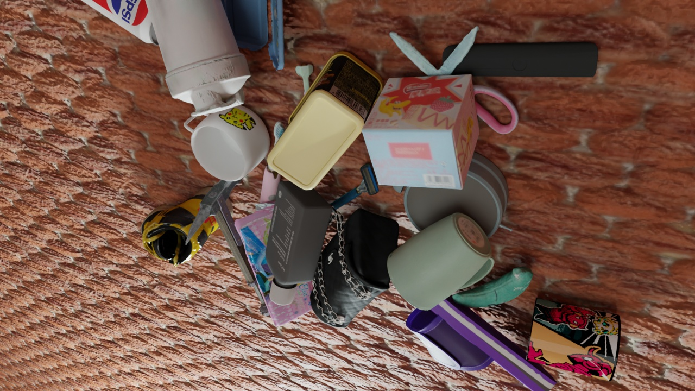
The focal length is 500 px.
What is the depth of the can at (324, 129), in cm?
57.5
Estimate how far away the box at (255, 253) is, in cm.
80.5
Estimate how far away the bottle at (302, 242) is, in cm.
70.0
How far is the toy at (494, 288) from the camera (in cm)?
65.0
